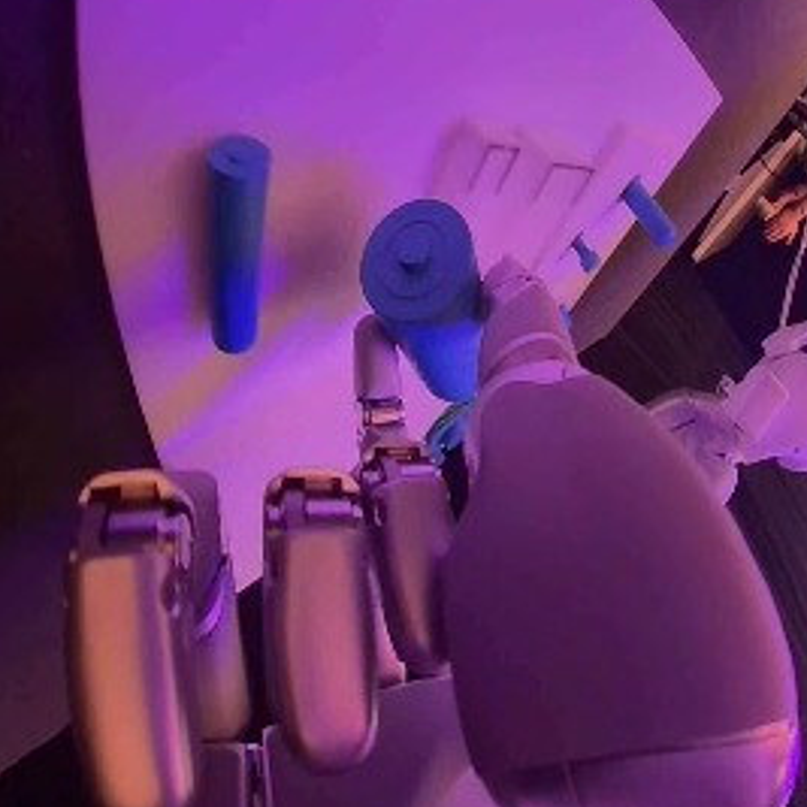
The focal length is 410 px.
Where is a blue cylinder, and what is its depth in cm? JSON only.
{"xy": [237, 164], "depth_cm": 6.9}
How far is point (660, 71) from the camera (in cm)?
16.7
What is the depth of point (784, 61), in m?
0.283
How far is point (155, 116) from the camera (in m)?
0.059
